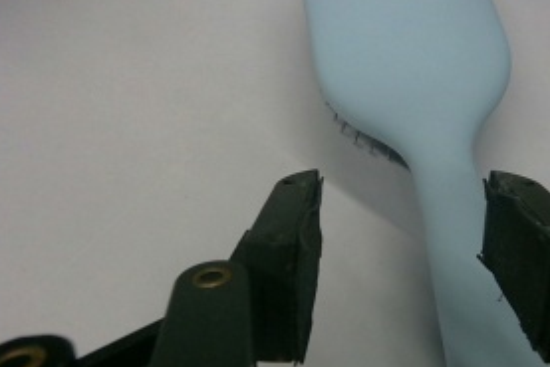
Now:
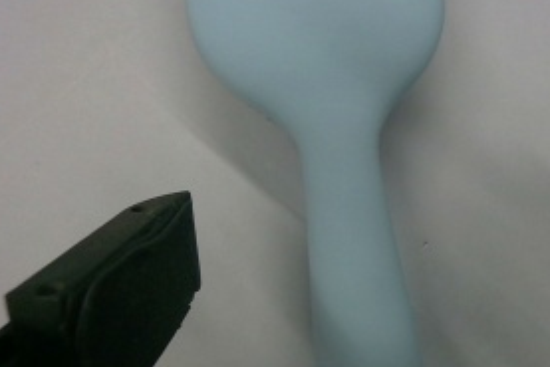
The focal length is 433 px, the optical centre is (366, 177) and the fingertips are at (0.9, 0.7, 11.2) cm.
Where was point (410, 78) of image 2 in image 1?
[490, 103]
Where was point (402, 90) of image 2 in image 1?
[484, 113]
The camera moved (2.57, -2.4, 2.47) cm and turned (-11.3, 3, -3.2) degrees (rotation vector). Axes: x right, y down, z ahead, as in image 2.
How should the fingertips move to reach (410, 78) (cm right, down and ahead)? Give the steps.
Same point in image 1: (490, 103)
Lens distortion: small
Corrected for the turn = (490, 103) rotated by (11.3, -3, 3.2) degrees = (478, 19)
Parallax in x = 478 - 410 = 68 px
Pixels from centre = 478 - 366 = 112 px
Depth = (focal length * move right - pixels from centre * move ahead) / parallax = (433 * 2.57 - 112 * 2.47) / 68 = (1112.81 - 276.64) / 68 = 836.17 / 68 = 12.3 cm
Right of the camera = (x - centre x) * depth / focal length = (410 - 366) * 12.3 / 433 = 1.2 cm
Down from the camera = (y - centre y) * depth / focal length = (78 - 177) * 12.3 / 433 = -2.8 cm
From the fingertips = (right, down, depth) - fingertips = (1.2, -2.8, 12.3) - (0.9, 0.7, 11.2) = (0.3, -3.5, 1.1) cm
Would closing now pinch that exact spot? no
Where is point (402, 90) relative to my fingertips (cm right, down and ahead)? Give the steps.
Same point in image 1: (484, 113)
Lens distortion: small
Corrected for the turn = (484, 113) rotated by (11.3, -3, 3.2) degrees = (471, 30)
Parallax in x = 471 - 402 = 69 px
Pixels from centre = 471 - 366 = 105 px
Depth = (focal length * move right - pixels from centre * move ahead) / parallax = (433 * 2.57 - 105 * 2.47) / 69 = (1112.81 - 259.35) / 69 = 853.46 / 69 = 12.4 cm
Right of the camera = (x - centre x) * depth / focal length = (402 - 366) * 12.4 / 433 = 1.0 cm
Down from the camera = (y - centre y) * depth / focal length = (90 - 177) * 12.4 / 433 = -2.5 cm
From the fingertips = (right, down, depth) - fingertips = (1.0, -2.5, 12.4) - (0.9, 0.7, 11.2) = (0.1, -3.2, 1.2) cm
Would closing now pinch that exact spot? no
